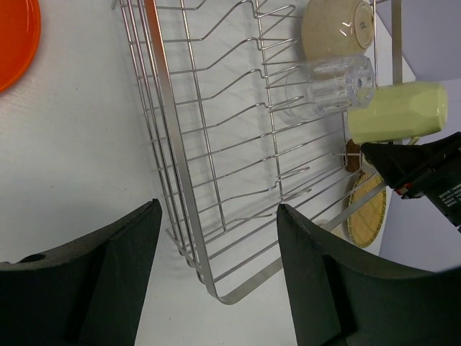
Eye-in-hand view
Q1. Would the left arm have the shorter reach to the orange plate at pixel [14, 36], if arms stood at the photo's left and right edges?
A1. yes

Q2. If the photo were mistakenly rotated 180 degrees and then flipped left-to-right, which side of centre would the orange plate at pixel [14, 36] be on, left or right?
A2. left

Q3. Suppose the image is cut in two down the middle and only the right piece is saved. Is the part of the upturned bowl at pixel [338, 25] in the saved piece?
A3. yes

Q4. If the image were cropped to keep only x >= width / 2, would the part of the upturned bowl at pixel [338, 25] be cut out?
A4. no

